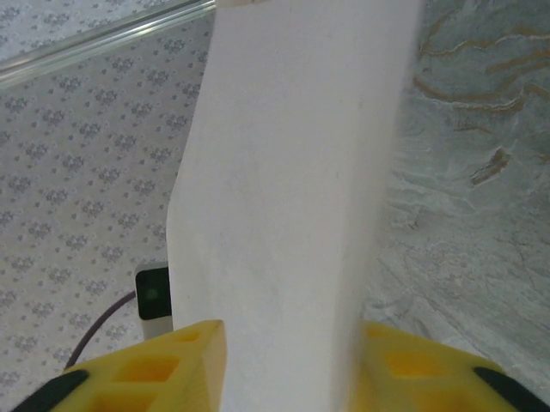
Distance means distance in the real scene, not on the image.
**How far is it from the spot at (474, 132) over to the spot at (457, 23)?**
38 mm

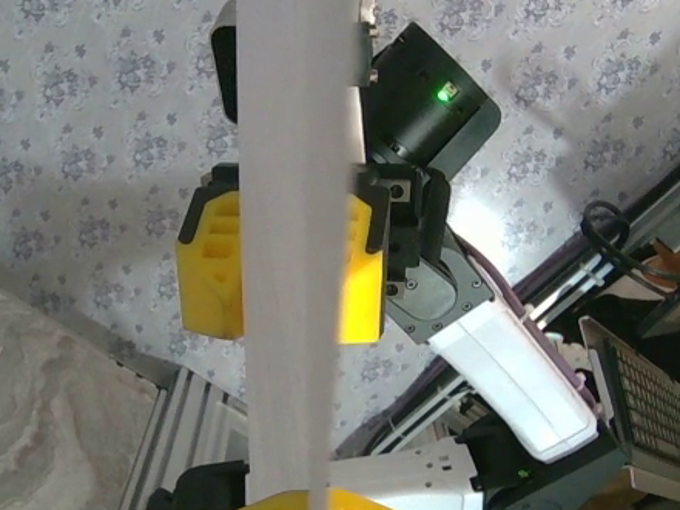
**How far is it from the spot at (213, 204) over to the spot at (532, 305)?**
624 mm

